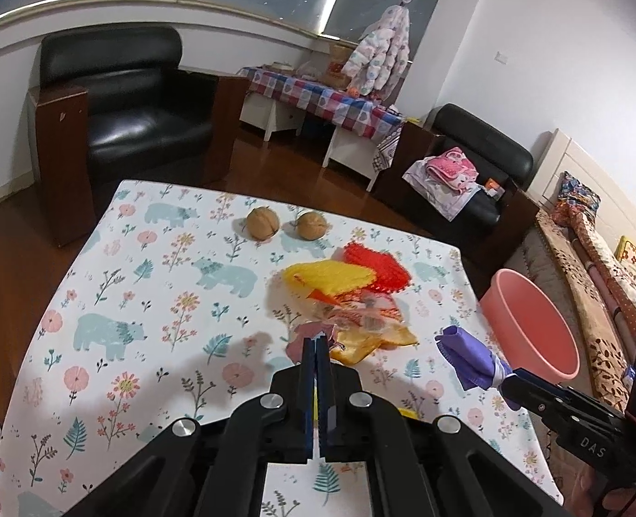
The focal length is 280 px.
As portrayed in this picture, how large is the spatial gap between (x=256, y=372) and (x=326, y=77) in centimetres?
215.7

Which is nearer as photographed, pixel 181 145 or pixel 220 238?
pixel 220 238

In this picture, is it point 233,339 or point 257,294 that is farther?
point 257,294

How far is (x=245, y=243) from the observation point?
0.991 ft

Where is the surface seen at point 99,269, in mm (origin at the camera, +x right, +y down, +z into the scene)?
(-205, 7, 208)

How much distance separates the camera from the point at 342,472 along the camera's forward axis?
0.505 ft

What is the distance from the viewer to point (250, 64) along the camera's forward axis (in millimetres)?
1762

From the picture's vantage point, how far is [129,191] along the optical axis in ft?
0.964

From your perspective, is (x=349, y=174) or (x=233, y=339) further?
(x=349, y=174)

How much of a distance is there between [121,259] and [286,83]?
1.856m

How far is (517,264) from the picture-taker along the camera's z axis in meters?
1.244

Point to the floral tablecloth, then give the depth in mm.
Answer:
(136, 285), 215 mm

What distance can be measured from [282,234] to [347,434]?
282 millimetres

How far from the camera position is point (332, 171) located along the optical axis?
187.9 centimetres

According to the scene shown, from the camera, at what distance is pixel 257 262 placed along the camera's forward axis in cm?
28.6

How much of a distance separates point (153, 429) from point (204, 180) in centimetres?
124.6

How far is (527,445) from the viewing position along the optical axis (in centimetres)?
18.9

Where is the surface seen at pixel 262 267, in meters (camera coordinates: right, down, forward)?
(-0.056, 0.009, 0.283)
